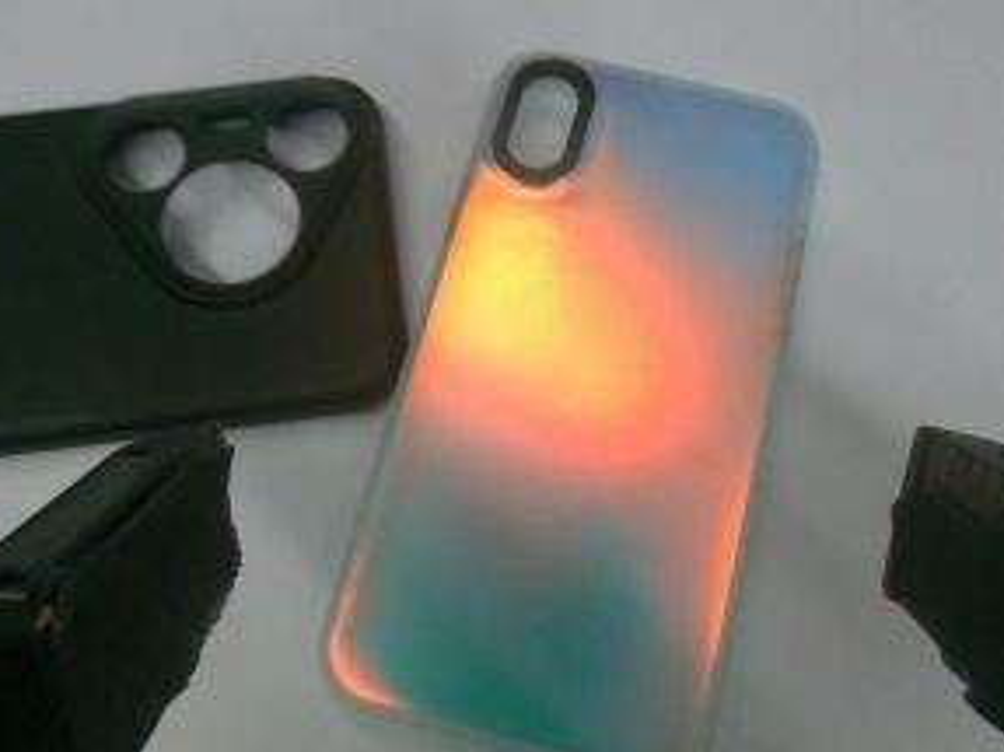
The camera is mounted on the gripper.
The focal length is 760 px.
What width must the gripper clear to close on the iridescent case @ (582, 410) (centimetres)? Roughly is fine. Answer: Approx. 7 cm
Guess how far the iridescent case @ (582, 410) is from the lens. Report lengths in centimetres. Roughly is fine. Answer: Approx. 16 cm
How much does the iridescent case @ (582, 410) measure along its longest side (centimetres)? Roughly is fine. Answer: Approx. 15 cm
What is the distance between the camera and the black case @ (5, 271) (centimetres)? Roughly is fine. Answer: Approx. 16 cm
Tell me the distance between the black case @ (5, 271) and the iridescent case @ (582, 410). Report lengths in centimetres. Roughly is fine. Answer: Approx. 12 cm
